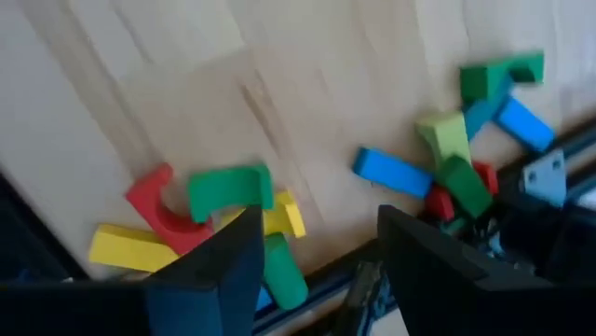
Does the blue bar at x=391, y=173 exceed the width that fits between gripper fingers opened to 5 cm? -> no
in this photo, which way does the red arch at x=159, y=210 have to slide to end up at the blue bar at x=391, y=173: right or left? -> right
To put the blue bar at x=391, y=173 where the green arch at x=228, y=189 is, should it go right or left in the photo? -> left
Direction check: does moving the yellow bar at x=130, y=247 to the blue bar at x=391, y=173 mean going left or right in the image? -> right
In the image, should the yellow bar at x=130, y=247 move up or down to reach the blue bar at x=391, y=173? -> up
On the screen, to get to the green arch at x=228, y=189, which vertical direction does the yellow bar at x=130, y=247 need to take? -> up
